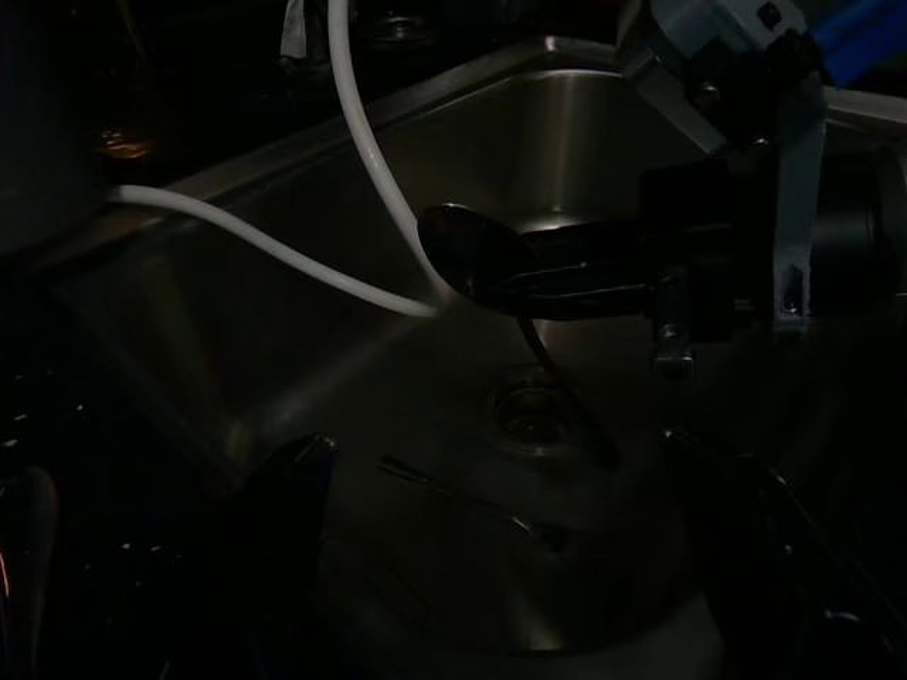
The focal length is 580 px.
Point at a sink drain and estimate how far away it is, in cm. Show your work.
Location: (530, 417)
Opposite edges: (490, 422), (566, 403)
Apparent span = √((566 − 490)² + (422 − 403)²) = 78 px
Actual span ≈ 7.0 cm
Depth = focal length × actual span ÷ apparent span = 580 × 7.0 ÷ 78 = 52.1 cm
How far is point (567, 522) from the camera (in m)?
0.421
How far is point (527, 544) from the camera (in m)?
0.408
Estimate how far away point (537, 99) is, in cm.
54.2
